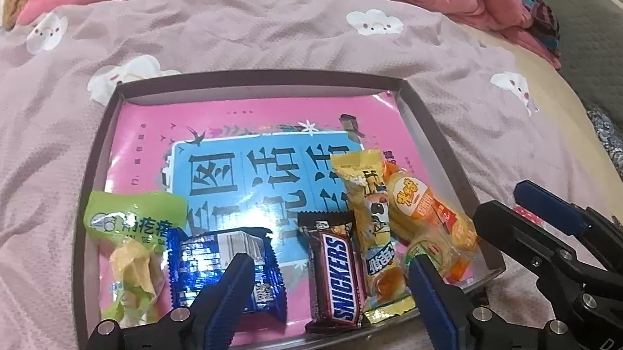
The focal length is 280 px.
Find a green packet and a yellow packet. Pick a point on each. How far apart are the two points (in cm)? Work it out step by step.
Green packet: at (115, 217), depth ~ 13.7 cm
Yellow packet: at (358, 168), depth ~ 18.4 cm
Gap in the image plane ~ 15.9 cm
Depth gap = 18.4 - 13.7 = 4.7 cm
Distance = sqrt(gap in the image plane**2 + depth gap**2) = sqrt(15.9**2 + 4.7**2) = 16.6 cm
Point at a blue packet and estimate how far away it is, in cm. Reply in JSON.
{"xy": [198, 260], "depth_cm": 14.2}
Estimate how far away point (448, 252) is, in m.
0.166
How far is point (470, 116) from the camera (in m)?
0.311
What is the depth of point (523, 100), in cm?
38.1
